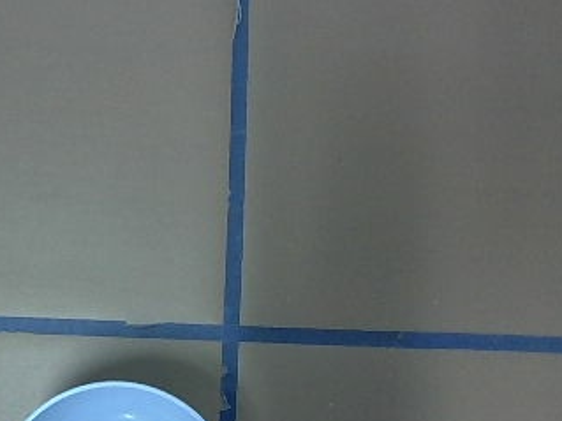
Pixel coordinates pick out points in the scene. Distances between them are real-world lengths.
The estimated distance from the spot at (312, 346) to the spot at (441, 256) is 0.092 m.
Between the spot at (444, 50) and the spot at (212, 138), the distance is 0.143 m.
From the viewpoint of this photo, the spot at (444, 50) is 0.493 m away.
